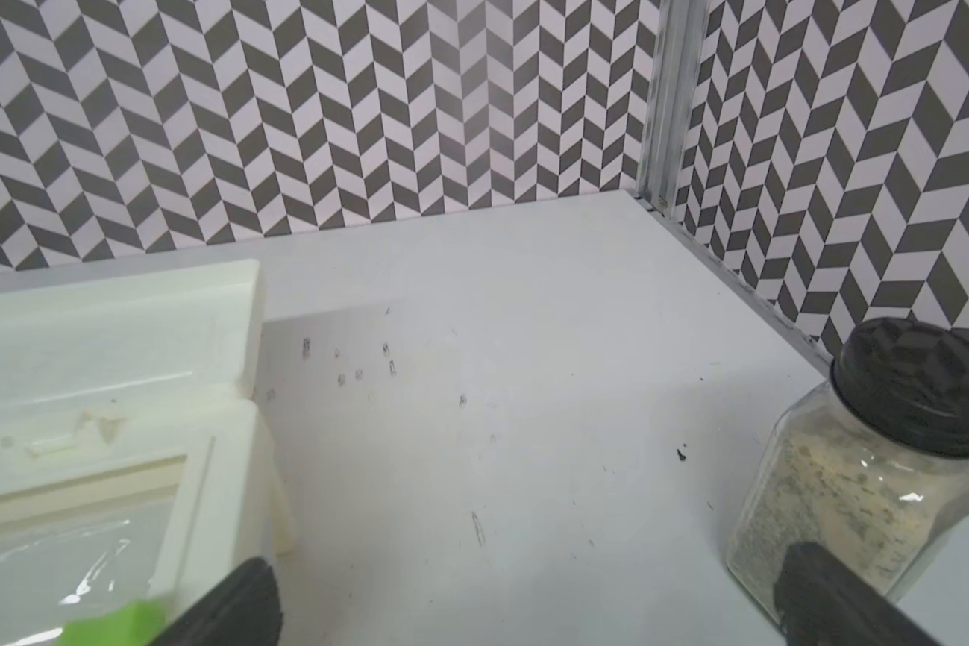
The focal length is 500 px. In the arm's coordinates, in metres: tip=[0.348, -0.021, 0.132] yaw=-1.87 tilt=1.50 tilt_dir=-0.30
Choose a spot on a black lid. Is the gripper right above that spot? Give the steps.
Black lid: at (928, 388)
Where the gripper would land: below the image
Gap right in the image ≈ 0.128 m
Gap up in the image ≈ 0.056 m
Image right, in the arm's axes = (cos(yaw), sin(yaw)) = (cos(-1.87), sin(-1.87)) = (-0.295, -0.956)
Image up, in the arm's axes = (-sin(yaw), cos(yaw)) = (0.956, -0.295)
Move = gap right * image right + gap up * image up = 0.128 * (-0.295, -0.956) + 0.056 * (0.956, -0.295) = (0.016, -0.139) m
Target = tip + move = (0.348, -0.021) + (0.016, -0.139) = (0.364, -0.160) m
Distance to move = sqrt(0.016^2 + (-0.139)^2) = 0.140 m
Lined up (within 0.02 m)? 0.140 >= 0.02, so no
